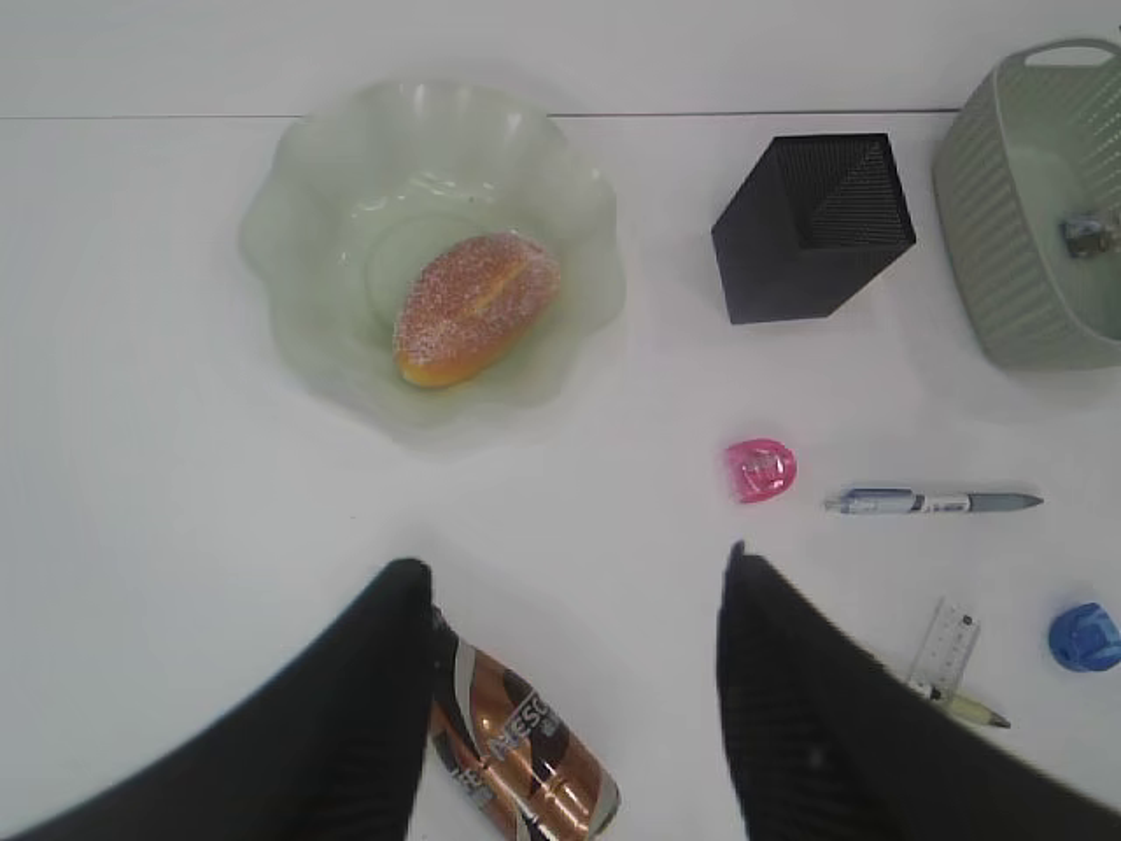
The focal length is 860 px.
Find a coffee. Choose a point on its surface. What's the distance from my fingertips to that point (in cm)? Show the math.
Where the fingertips would meet: at (578, 617), depth: about 12.0 cm
Coffee: at (522, 754), depth: about 41.4 cm
Forward = object depth - fingertip depth = 41.4 - 12.0 = 29.4 cm
Right of the fingertips: about -2.1 cm
Down from the fingertips: about 14.2 cm
Total distance = sqrt(forward^2 + right^2 + down^2) = sqrt(29.4^2 + (-2.1)^2 + 14.2^2) = 32.7 cm
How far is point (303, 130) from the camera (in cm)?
49.7
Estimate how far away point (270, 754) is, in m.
0.07
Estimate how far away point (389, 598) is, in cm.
10.3
